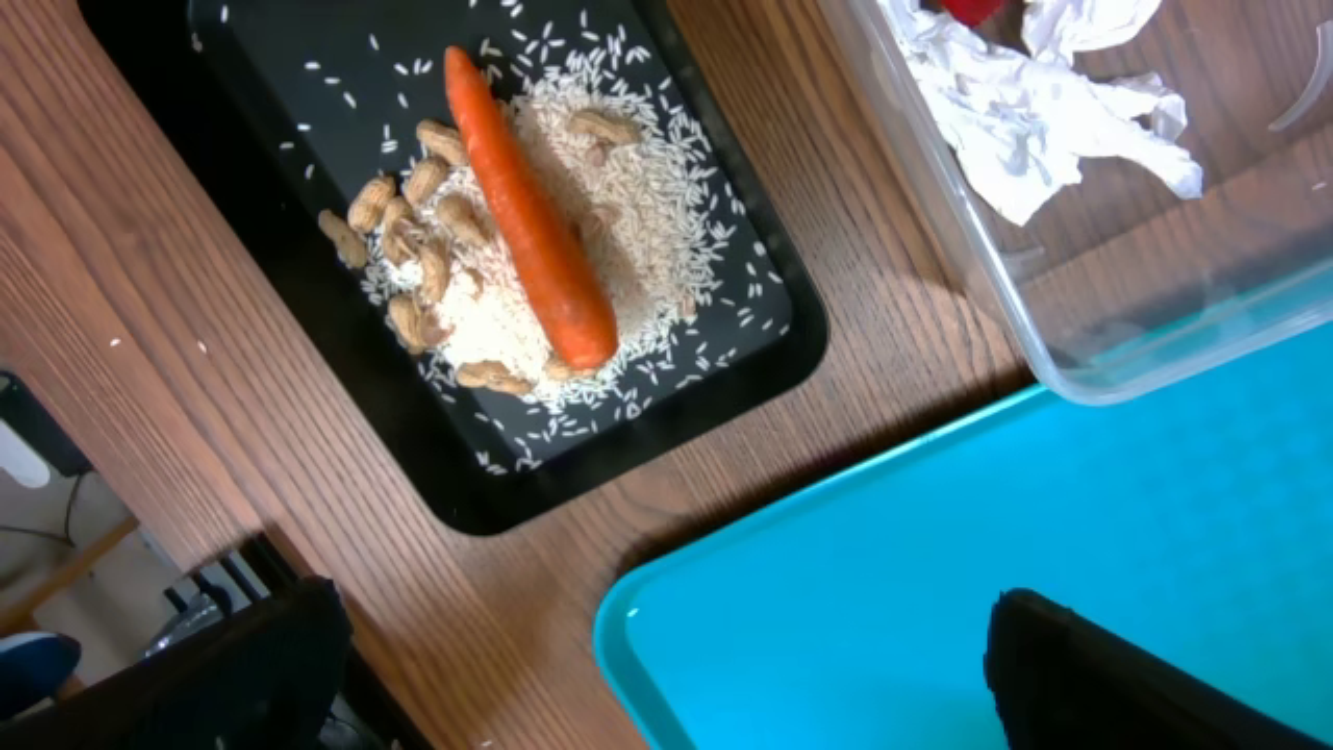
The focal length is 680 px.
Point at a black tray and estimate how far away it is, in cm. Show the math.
Position in the image: (215, 71)
Endpoints: (271, 282), (690, 59)
Apparent size = √((690 - 271)² + (282 - 59)²) = 475 px
True size ≈ 19.1 cm
Depth = focal length · true size / apparent size = 680 · 19.1 / 475 = 27.3 cm
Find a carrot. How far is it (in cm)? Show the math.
Position in the image: (557, 278)
Endpoints: (446, 54), (601, 366)
Apparent size = √((601 - 446)² + (366 - 54)²) = 348 px
True size ≈ 13.4 cm
Depth = focal length · true size / apparent size = 680 · 13.4 / 348 = 26.2 cm
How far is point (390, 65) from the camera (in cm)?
27.7
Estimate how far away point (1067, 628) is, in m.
0.079
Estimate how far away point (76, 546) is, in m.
1.387
